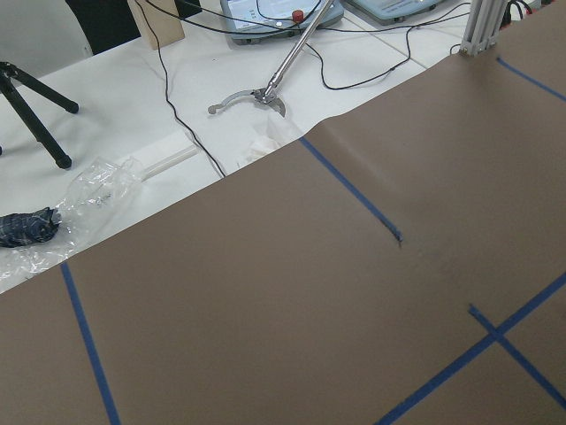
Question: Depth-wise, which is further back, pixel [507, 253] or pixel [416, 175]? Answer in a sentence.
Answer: That would be pixel [416, 175].

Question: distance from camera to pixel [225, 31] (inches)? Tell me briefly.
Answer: Depth: 40.7 inches.

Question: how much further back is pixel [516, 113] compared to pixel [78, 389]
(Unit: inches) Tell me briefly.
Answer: Around 10.6 inches deeper.

